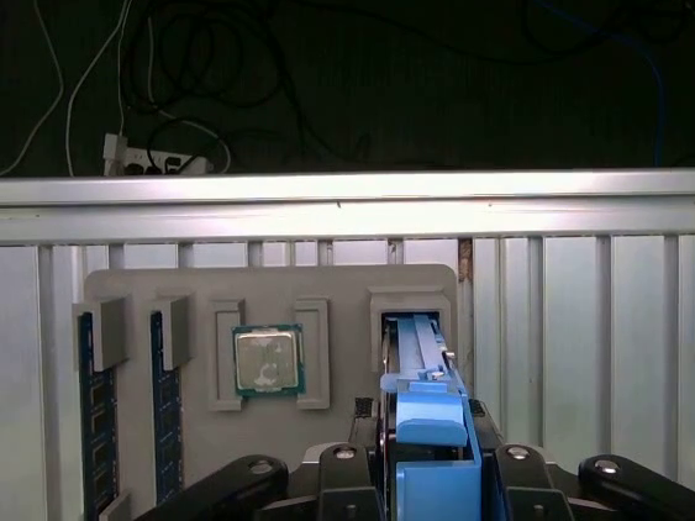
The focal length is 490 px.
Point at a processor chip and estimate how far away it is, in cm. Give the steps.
Location: (268, 362)
Edge pixels: (266, 326), (270, 395)
Span in pixels = √((270 − 266)² + (395 − 326)²) = 69 px
Real span ≈ 3.8 cm
Depth = focal length × real span / span in pixels = 490 × 3.8 / 69 = 27.0 cm
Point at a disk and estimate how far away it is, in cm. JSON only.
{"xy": [426, 416], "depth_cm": 12.7}
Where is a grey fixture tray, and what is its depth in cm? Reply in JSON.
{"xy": [333, 287], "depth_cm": 27.1}
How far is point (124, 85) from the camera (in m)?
1.113
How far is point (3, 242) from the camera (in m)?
0.275
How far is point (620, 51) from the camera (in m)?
1.116
